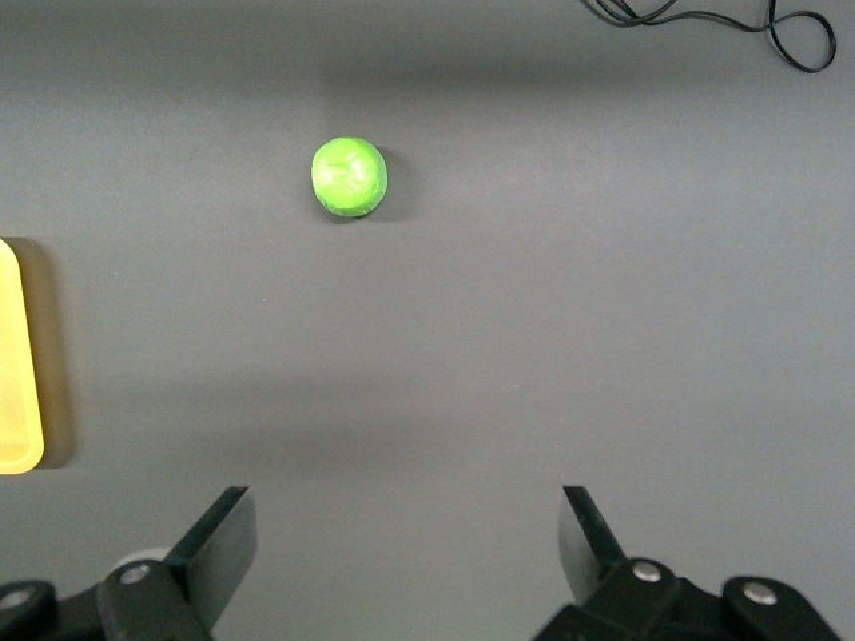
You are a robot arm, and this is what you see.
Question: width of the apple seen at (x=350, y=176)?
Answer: 0.073 meters.

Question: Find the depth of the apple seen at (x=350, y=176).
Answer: 0.472 meters.

